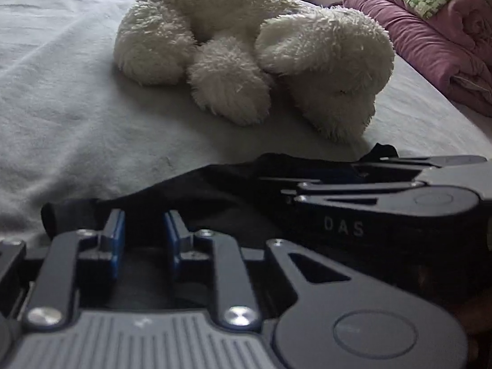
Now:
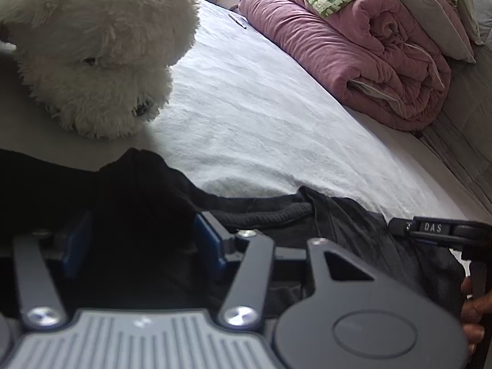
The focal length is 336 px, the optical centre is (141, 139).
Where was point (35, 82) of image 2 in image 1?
[313, 106]
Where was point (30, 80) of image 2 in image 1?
[308, 105]
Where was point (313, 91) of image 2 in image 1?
[426, 88]
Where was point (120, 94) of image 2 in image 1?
[360, 112]
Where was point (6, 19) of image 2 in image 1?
[317, 67]
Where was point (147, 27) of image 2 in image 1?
[380, 70]
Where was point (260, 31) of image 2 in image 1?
hidden
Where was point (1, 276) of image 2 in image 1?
on the gripper
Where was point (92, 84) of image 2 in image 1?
[348, 107]
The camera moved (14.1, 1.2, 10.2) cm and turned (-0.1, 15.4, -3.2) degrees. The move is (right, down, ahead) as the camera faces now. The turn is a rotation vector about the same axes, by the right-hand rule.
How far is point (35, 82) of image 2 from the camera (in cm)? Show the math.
In image 1: (313, 106)
Lens distortion: too large to triangulate
Estimated depth ≈ 19.5 cm
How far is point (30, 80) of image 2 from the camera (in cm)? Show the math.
In image 1: (308, 105)
Lens distortion: too large to triangulate
Estimated depth ≈ 19.6 cm
